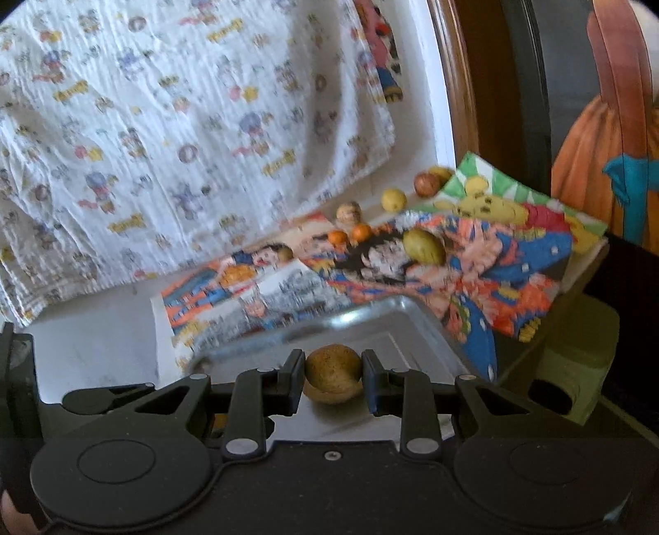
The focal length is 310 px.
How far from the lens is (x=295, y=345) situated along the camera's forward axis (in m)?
0.370

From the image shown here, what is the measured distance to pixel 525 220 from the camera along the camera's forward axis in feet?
1.683

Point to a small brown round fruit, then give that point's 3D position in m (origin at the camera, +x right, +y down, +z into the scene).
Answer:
(333, 370), at (0.000, 0.036, 0.125)

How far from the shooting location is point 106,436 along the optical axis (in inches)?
1.89

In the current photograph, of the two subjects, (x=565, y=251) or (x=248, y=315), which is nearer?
(x=565, y=251)

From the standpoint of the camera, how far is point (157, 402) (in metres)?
0.073

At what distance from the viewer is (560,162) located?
0.612m

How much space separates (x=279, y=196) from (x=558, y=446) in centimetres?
59.3

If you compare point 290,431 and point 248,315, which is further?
point 248,315

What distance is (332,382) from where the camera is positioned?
0.404ft

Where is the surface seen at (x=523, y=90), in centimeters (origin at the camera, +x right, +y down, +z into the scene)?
(51.9, -52.7, 59.3)

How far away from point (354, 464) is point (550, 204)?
2.280 ft

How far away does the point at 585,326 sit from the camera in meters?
0.558

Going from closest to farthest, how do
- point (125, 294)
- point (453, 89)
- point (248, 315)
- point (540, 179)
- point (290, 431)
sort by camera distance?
point (290, 431) < point (248, 315) < point (125, 294) < point (453, 89) < point (540, 179)

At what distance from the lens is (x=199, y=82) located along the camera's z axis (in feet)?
1.375

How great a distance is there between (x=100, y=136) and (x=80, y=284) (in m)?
0.292

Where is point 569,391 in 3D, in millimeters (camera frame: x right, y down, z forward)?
(581, 266, 558)

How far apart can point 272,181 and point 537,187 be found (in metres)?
0.736
